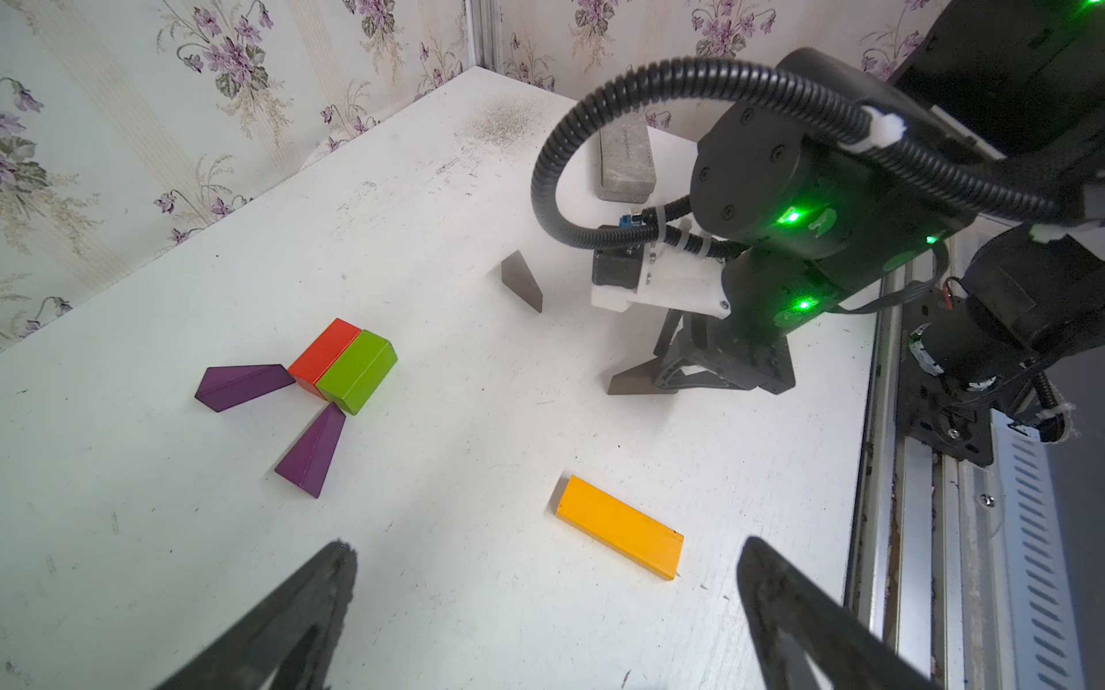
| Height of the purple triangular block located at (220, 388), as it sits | 3.2 cm |
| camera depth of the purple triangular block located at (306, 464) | 28.1 cm |
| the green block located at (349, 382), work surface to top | 3.1 cm |
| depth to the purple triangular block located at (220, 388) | 31.2 cm |
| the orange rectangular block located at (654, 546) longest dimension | 9.1 cm |
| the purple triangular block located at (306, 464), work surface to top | 2.9 cm |
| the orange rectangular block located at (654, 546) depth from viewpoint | 27.7 cm |
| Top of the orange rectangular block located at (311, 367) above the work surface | 3.1 cm |
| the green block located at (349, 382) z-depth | 31.7 cm |
